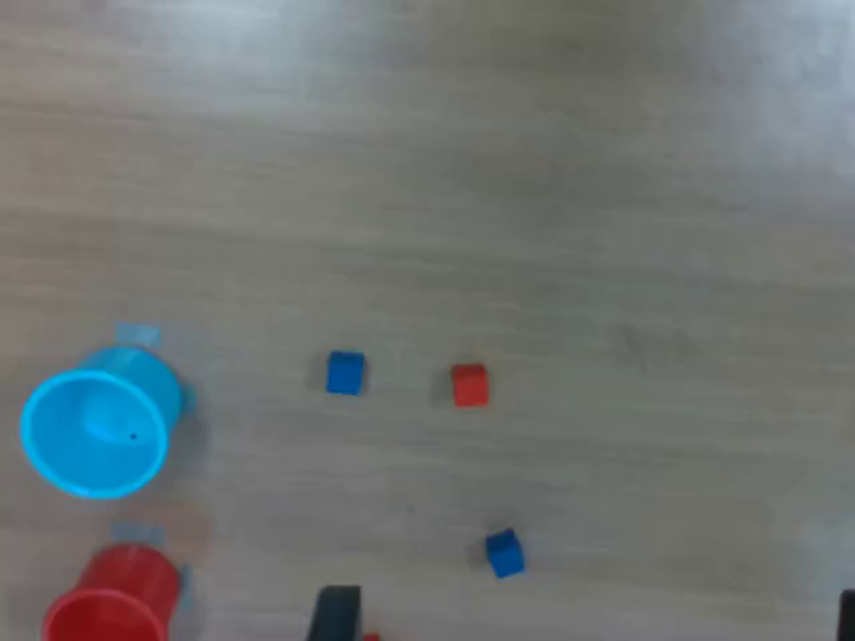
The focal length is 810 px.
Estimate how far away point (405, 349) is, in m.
0.633
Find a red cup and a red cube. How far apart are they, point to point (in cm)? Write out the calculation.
Red cup: pixel (123, 597), depth: about 61.6 cm
Red cube: pixel (470, 379), depth: about 61.4 cm
Offset in the image plane: about 30.6 cm
Depth offset = 61.6 - 61.4 = 0.2 cm
Total distance = sqrt(offset in the image plane^2 + depth offset^2) = sqrt(30.6^2 + 0.2^2) = 30.6 cm
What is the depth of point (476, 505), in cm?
68.1
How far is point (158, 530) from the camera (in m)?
0.681
